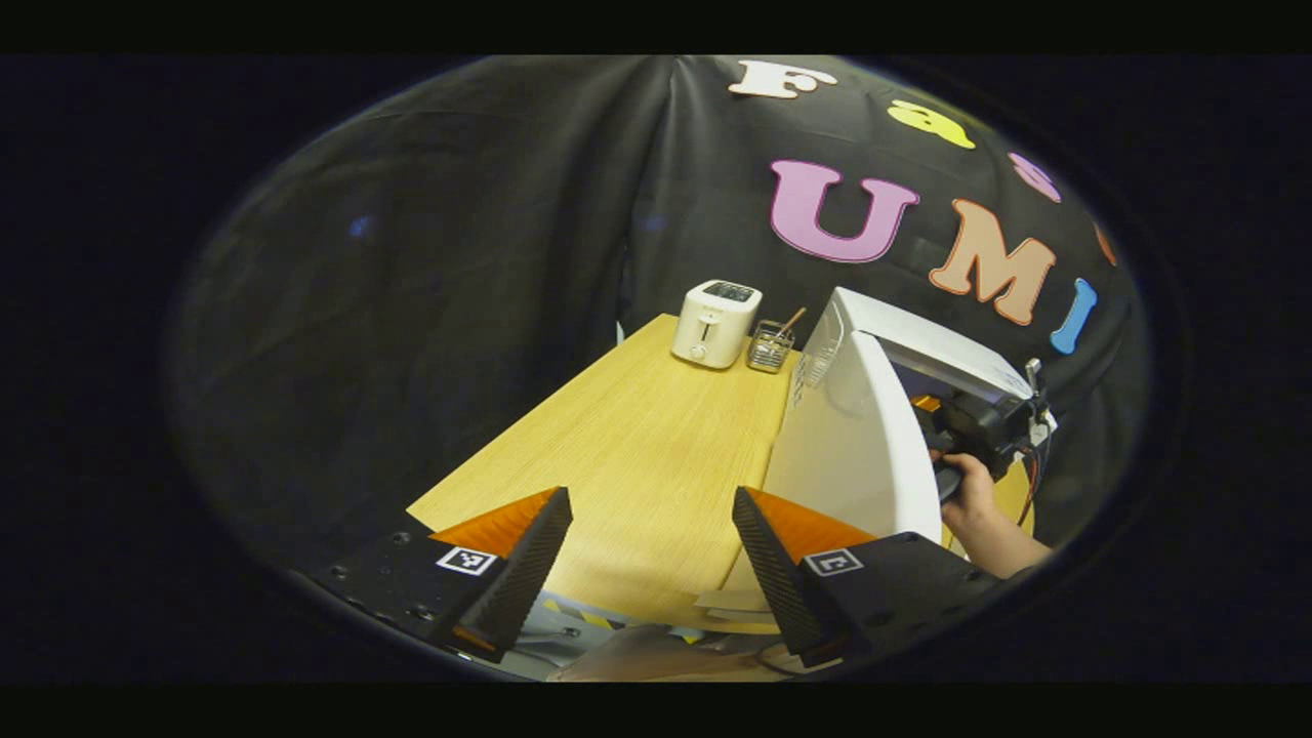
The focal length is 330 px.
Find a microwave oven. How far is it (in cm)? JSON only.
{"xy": [871, 410], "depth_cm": 19.2}
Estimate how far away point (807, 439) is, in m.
0.31
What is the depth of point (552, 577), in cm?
24.2
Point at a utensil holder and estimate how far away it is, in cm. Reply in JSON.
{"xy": [770, 346], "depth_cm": 64.3}
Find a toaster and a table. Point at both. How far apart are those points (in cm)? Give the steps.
Toaster: at (715, 323), depth ≈ 54.4 cm
Table: at (625, 461), depth ≈ 38.7 cm
Difference across the image ≈ 26.1 cm
Depth difference = 54.4 − 38.7 = 15.7 cm
Distance = √(difference across the image² + depth difference²) = √(26.1² + 15.7²) = 30.5 cm
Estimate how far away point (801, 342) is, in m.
0.72
